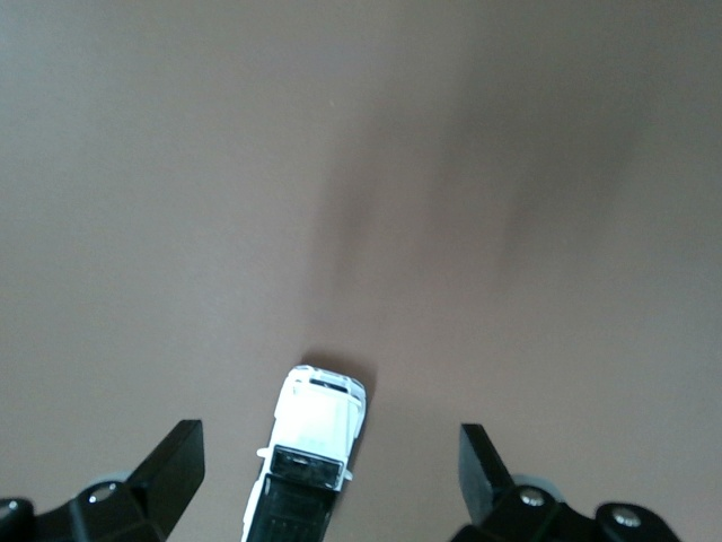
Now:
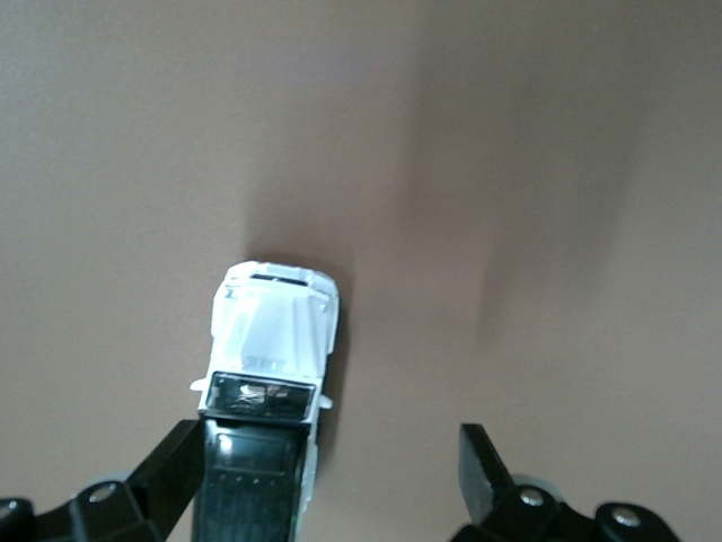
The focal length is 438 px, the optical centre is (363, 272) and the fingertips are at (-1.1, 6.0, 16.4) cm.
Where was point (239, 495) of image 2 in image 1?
[283, 535]
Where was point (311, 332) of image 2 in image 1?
[346, 425]
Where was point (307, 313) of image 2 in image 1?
[345, 412]
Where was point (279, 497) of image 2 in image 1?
[310, 539]
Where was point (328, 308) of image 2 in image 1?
[360, 410]
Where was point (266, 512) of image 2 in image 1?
out of view
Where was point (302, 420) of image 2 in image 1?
[333, 488]
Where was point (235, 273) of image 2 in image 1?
[298, 376]
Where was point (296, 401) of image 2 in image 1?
[329, 472]
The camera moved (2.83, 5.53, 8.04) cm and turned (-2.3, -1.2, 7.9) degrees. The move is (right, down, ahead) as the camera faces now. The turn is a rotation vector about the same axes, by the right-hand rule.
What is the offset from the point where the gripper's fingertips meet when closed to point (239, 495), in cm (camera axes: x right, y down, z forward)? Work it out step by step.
Match in image 1: (283, 535)
Lens distortion: small
Without the rotation = (283, 535) rotated by (2.3, 1.2, -7.9) degrees = (329, 519)
Shift in x = 329 − 239 = 90 px
Pixels from centre = 329 − 363 = -34 px
Depth = (focal length × move right − pixels from centre × move ahead) ÷ shift = (438 × 2.83 − (-34) × 8.04) ÷ 90 = (1239.54 − (-273.36)) ÷ 90 = 1512.9 ÷ 90 = 16.8 cm
Right of the camera = (x − centre x) × depth ÷ focal length = (239 − 363) × 16.8 ÷ 438 = -4.8 cm
Down from the camera = (y − centre y) × depth ÷ focal length = (495 − 272) × 16.8 ÷ 438 = 8.6 cm
From the fingertips = (right, down, depth) − fingertips = (-4.8, 8.6, 16.8) − (-1.1, 6.0, 16.4) = (-3.7, 2.6, 0.4) cm
Would closing now pinch that exact spot? no
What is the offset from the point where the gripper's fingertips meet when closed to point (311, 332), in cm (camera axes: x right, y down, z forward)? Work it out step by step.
Match in image 1: (346, 425)
Lens distortion: small
Without the rotation = (346, 425) rotated by (2.3, 1.2, -7.9) degrees = (375, 406)
Shift in y = 406 − 332 = 74 px
Pixels from centre = 406 − 272 = 134 px
Depth = (focal length × move down − pixels from centre × move ahead) ÷ shift = (438 × 5.53 − 134 × 8.04) ÷ 74 = (2422.14 − 1077.36) ÷ 74 = 1344.78 ÷ 74 = 18.2 cm
Right of the camera = (x − centre x) × depth ÷ focal length = (311 − 363) × 18.2 ÷ 438 = -2.2 cm
Down from the camera = (y − centre y) × depth ÷ focal length = (332 − 272) × 18.2 ÷ 438 = 2.5 cm
From the fingertips = (right, down, depth) − fingertips = (-2.2, 2.5, 18.2) − (-1.1, 6.0, 16.4) = (-1.1, -3.5, 1.8) cm
Would closing now pinch that exact spot? no
